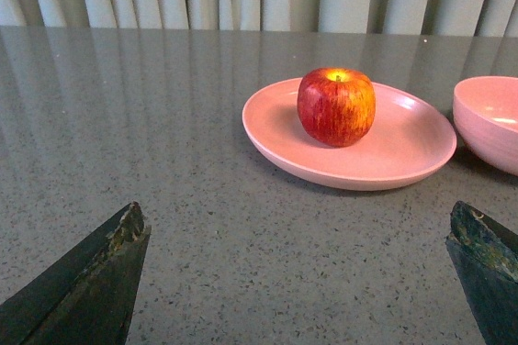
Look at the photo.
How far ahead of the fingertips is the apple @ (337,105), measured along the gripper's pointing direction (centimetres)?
20.0
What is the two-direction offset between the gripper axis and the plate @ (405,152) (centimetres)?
12.6 right and 11.5 down
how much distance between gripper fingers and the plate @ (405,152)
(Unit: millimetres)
263
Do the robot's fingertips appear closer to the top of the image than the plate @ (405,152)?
no
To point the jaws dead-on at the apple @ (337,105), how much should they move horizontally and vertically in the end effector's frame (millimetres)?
58 right and 68 down
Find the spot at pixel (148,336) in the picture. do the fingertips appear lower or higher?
higher
